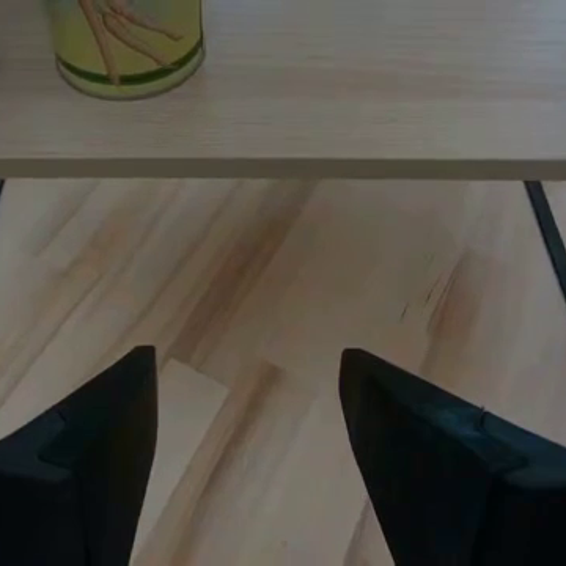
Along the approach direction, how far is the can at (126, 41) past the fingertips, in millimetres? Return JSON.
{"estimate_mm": 116}
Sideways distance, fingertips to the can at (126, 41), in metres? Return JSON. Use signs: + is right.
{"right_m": -0.043}
